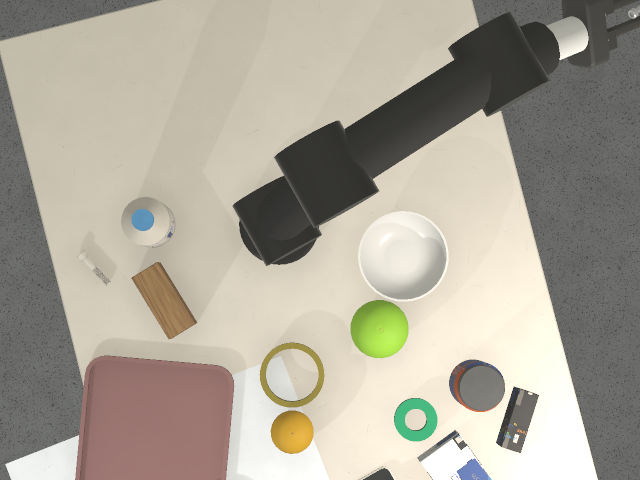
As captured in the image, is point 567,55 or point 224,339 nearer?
point 567,55

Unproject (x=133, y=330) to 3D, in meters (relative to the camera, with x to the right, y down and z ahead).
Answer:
(-0.270, 0.131, 2.476)

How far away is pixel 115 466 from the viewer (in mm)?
2466

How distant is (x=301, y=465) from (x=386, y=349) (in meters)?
0.22

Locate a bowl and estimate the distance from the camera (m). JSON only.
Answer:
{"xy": [403, 256], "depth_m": 2.477}

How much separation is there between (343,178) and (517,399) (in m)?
0.59

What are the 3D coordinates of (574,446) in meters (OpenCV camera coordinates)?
(0.367, 0.298, 2.471)

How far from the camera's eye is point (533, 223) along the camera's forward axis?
3.19m

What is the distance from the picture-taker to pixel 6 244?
3.19 m

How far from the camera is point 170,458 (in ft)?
8.09

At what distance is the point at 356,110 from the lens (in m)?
2.49

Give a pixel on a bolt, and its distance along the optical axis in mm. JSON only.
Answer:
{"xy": [93, 267], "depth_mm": 2467}

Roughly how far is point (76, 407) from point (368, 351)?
93.5 cm

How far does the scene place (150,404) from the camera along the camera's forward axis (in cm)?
246.9

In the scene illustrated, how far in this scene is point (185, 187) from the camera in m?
2.48

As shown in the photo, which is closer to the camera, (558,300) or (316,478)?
(316,478)

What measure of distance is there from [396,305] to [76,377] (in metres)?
0.95

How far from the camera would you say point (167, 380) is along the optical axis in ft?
8.10
